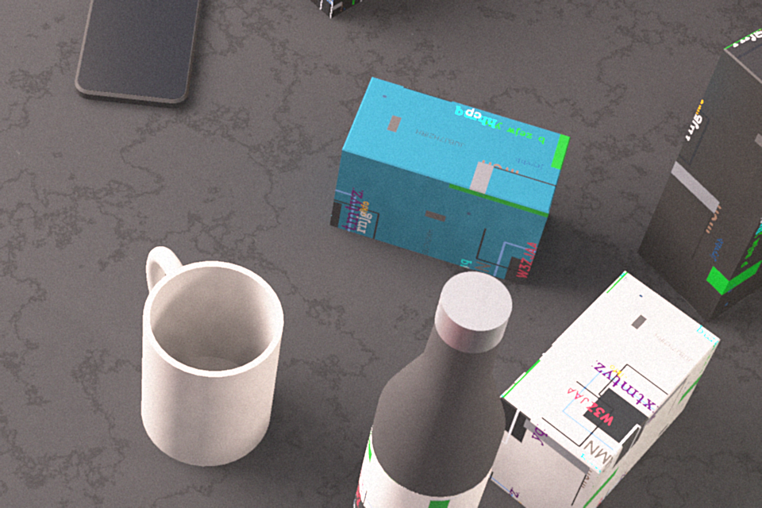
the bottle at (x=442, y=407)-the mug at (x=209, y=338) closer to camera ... the bottle
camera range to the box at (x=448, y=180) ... 0.919 m
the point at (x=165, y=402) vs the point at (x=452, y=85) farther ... the point at (x=452, y=85)
